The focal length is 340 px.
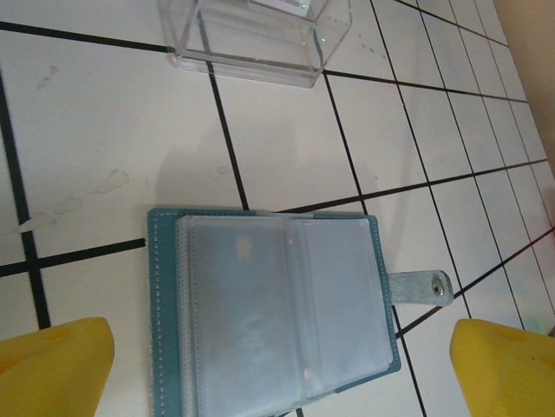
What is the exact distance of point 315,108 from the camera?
0.244m

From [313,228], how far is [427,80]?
256 mm

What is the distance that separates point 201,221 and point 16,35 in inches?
4.32

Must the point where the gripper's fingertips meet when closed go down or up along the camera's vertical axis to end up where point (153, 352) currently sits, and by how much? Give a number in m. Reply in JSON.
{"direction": "down", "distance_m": 0.025}

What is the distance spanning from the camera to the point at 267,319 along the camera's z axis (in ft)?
0.562

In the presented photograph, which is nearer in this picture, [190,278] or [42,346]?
[42,346]

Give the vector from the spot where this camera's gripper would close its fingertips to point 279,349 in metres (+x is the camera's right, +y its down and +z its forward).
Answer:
(0.000, 0.035, 0.078)

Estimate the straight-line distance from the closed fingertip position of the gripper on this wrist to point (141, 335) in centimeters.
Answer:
7.9

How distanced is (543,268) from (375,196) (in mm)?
323

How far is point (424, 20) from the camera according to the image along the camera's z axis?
1.289 feet

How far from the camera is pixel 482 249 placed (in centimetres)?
34.4

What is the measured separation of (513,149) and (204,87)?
1.504 ft

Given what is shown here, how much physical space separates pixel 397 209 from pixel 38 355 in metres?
0.253

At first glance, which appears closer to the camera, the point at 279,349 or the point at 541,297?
the point at 279,349

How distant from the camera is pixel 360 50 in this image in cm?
29.7

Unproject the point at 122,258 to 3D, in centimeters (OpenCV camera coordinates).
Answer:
(-6.6, 2.1, 14.7)

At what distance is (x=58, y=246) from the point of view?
134mm

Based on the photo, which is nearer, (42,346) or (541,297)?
(42,346)

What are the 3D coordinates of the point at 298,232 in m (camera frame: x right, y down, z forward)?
(0.013, 0.012, 0.196)

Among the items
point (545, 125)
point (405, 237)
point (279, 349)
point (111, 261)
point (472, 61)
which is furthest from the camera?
point (545, 125)

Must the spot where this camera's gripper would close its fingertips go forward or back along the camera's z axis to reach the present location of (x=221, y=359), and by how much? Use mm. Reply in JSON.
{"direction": "forward", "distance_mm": 60}

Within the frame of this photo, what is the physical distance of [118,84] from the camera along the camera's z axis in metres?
0.164

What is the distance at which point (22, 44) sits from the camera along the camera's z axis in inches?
5.65

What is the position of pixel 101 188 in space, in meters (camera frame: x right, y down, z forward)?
(-0.076, -0.009, 0.149)

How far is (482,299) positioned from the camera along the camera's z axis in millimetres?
321

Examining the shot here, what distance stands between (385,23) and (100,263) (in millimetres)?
335

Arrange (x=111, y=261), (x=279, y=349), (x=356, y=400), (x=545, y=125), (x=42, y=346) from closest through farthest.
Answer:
(x=42, y=346) → (x=111, y=261) → (x=279, y=349) → (x=356, y=400) → (x=545, y=125)
